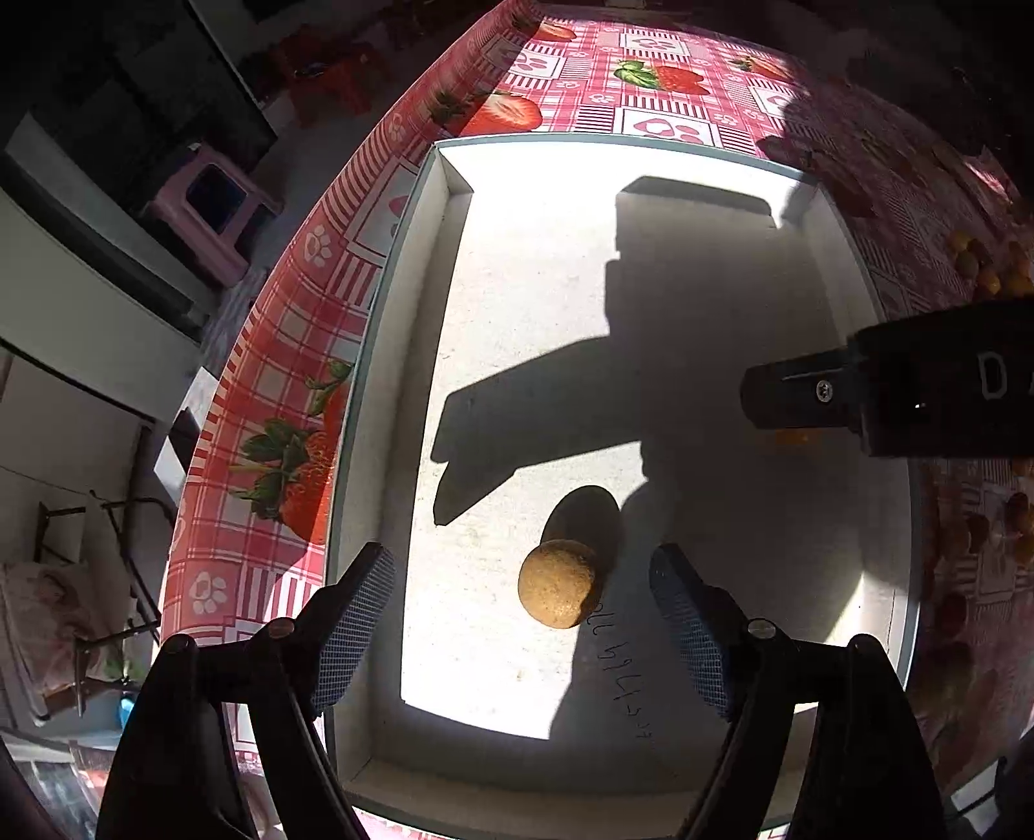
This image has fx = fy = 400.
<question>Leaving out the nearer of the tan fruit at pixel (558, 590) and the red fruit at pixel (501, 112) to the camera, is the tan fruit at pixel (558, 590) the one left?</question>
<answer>no</answer>
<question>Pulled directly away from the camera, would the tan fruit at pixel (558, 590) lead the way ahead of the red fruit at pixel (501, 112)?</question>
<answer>no</answer>
